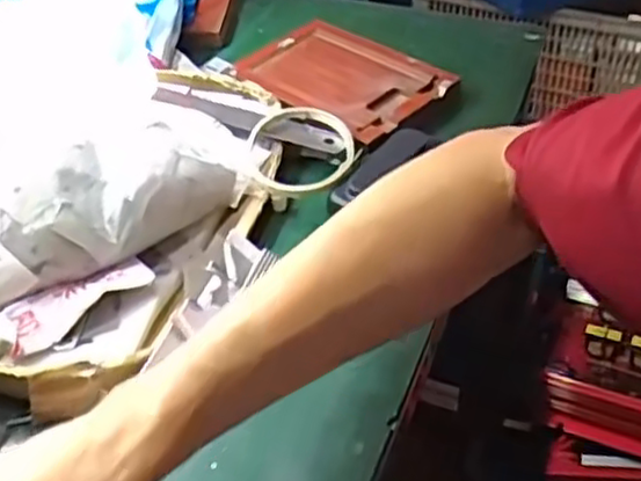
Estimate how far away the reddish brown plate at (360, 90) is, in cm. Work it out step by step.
Endpoints: (234, 67), (459, 80)
Real span ~ 19.8 cm
Span in the image = sqrt((459 - 234)**2 + (80 - 67)**2) = 225 px
Focal length ~ 780 px
Depth = focal length * real span / span in the image = 780 * 19.8 / 225 = 68.6 cm
